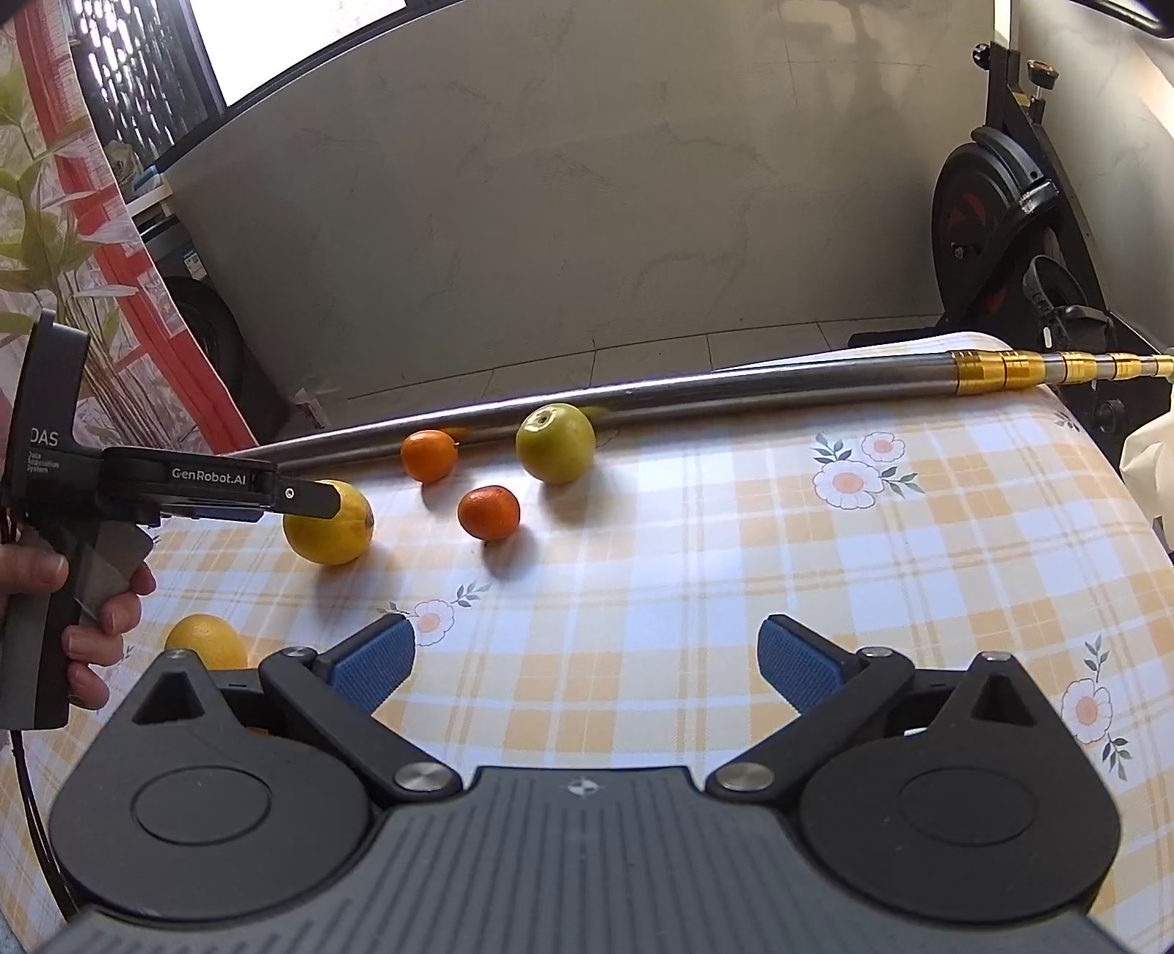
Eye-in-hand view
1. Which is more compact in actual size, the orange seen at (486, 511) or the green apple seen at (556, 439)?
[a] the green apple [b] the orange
[b] the orange
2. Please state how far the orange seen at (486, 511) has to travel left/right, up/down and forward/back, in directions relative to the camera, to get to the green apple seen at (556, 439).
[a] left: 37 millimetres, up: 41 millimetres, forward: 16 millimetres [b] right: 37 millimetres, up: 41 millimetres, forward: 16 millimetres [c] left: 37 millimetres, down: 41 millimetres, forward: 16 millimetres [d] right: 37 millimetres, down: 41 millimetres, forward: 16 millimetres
[b] right: 37 millimetres, up: 41 millimetres, forward: 16 millimetres
